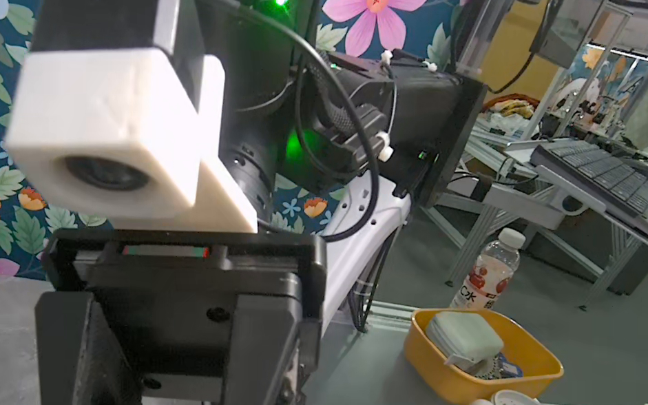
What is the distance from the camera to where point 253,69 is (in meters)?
0.189

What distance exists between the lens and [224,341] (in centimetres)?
16.1

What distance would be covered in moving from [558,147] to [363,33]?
0.935ft

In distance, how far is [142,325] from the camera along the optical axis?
0.153 metres

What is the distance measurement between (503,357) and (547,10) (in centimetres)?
55.0

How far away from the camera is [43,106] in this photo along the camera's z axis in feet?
0.268

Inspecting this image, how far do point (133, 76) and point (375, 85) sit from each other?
0.714 feet

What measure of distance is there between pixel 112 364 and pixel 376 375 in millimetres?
631

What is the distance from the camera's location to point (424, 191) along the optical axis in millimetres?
478

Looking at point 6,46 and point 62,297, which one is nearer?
point 62,297

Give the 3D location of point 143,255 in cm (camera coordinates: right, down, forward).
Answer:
(-6.3, 1.7, 15.0)

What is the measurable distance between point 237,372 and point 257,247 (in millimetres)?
43

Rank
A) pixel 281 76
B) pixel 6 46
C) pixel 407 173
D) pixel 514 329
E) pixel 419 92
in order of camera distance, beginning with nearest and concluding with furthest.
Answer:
1. pixel 281 76
2. pixel 419 92
3. pixel 407 173
4. pixel 6 46
5. pixel 514 329

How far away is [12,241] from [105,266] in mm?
649

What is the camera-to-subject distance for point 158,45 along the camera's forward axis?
89 millimetres

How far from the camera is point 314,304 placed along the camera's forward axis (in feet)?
0.539

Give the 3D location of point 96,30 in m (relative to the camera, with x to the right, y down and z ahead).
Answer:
(-0.045, -0.031, 0.088)

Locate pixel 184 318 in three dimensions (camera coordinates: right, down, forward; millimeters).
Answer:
(-49, 38, 151)

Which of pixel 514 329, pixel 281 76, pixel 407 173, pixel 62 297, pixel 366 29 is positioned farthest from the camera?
pixel 514 329

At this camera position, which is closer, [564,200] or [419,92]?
[419,92]

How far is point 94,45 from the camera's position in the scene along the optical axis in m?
0.087

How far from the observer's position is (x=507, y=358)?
0.884 meters
